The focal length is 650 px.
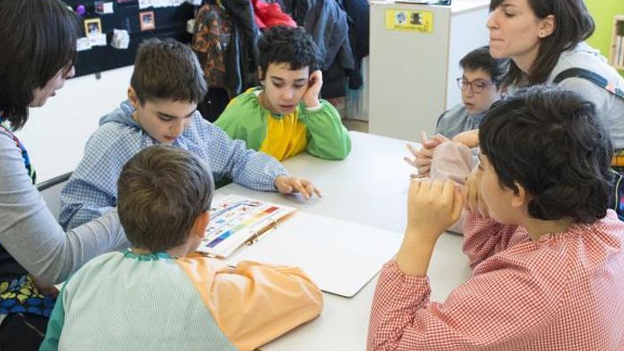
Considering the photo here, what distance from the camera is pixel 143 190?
116 cm

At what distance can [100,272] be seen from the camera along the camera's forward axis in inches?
44.0

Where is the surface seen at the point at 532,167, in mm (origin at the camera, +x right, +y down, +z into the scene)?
(339, -13, 988)

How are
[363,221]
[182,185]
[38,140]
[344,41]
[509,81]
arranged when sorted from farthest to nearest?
[344,41] > [38,140] > [509,81] > [363,221] > [182,185]

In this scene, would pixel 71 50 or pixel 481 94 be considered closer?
pixel 71 50

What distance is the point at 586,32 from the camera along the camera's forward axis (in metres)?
1.77

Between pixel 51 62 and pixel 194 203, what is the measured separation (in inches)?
17.6

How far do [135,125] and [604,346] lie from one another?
1.23m

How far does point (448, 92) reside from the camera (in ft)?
10.7

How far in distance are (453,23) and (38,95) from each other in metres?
2.28

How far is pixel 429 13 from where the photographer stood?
3.19m

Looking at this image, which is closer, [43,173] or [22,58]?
[22,58]

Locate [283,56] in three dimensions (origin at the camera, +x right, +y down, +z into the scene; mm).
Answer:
(-95, -398, 2151)

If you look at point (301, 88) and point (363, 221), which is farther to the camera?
point (301, 88)

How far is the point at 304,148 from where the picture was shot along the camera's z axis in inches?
88.9

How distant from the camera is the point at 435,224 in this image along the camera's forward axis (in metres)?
1.09

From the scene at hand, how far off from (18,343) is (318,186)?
2.92ft

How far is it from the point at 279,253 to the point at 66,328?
1.66 feet

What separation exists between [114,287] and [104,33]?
7.86 feet

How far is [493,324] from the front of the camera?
3.16 ft

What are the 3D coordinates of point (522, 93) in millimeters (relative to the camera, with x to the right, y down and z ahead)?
(346, -135, 1053)

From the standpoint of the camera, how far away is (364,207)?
1.74 meters

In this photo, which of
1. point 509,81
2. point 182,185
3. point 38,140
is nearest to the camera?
point 182,185
